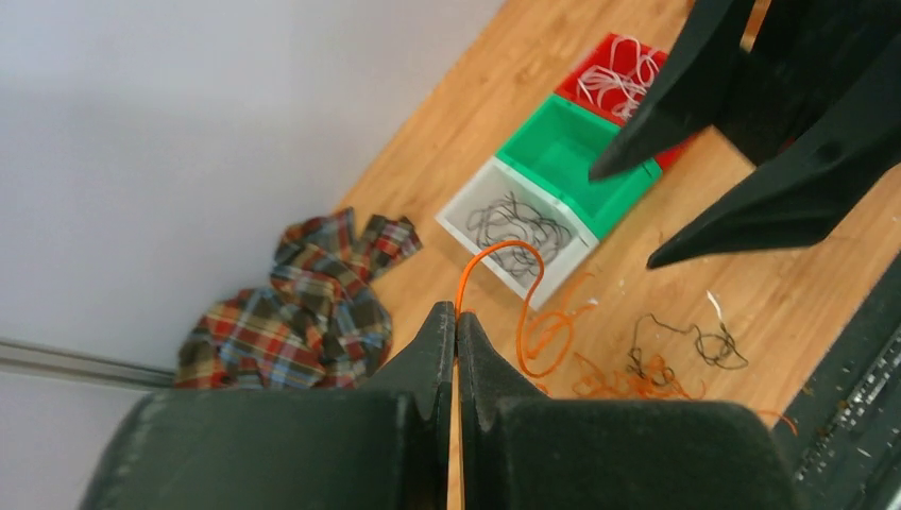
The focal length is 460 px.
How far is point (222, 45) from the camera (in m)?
0.574
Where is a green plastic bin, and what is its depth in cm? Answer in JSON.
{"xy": [551, 151], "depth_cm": 69.0}
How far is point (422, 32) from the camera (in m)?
0.770
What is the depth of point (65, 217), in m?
0.550
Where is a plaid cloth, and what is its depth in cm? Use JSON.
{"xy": [299, 334], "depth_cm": 69.5}
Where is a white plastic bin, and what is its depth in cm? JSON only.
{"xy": [495, 181], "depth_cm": 64.4}
